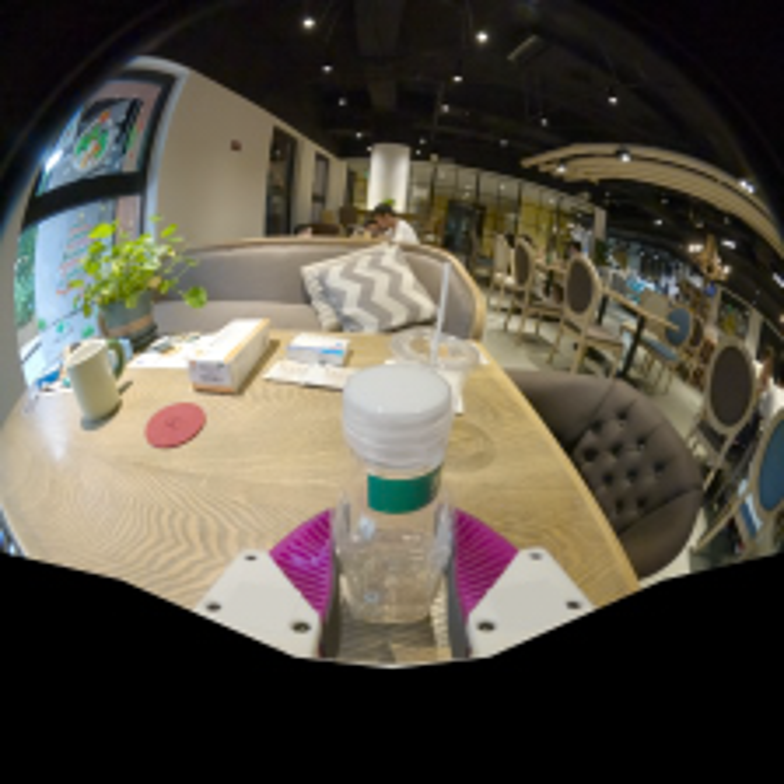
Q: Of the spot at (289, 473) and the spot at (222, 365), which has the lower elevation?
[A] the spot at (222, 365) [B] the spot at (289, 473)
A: [B]
